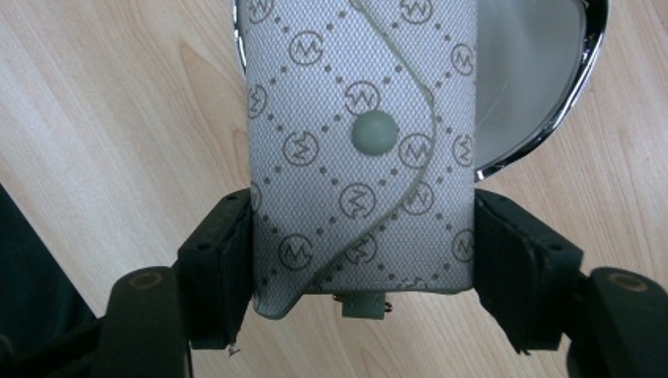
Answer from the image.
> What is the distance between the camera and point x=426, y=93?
78 mm
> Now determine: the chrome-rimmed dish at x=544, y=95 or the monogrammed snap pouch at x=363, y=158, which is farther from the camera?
The chrome-rimmed dish
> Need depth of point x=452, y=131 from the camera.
80 mm
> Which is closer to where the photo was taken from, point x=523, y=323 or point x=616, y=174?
Point x=523, y=323
